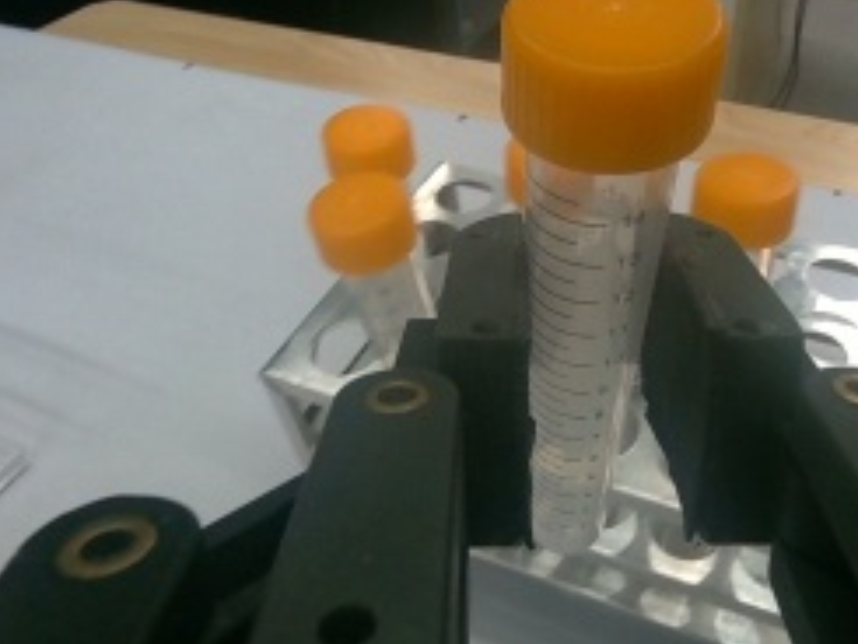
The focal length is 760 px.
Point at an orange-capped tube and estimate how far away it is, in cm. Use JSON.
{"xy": [747, 183], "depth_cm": 15.1}
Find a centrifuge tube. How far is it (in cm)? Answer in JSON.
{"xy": [365, 232], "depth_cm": 14.9}
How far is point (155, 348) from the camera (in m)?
0.304
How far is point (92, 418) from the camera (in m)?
0.280
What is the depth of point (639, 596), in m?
0.203
